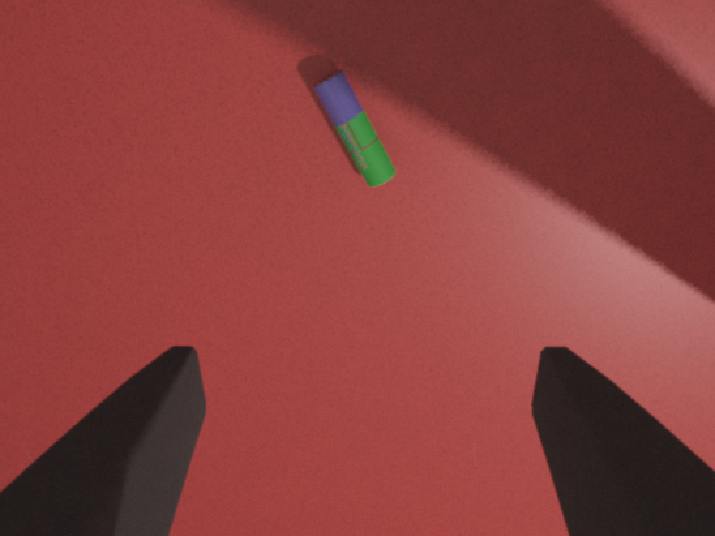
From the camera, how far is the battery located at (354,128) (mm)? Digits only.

242

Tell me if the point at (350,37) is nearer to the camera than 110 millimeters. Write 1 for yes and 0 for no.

0

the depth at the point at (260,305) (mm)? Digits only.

300

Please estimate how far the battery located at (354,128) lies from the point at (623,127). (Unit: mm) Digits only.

120

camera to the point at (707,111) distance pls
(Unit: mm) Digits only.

251

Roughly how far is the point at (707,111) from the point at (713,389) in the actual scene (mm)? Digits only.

162

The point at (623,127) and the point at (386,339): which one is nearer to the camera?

point at (623,127)

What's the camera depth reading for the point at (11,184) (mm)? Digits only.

270

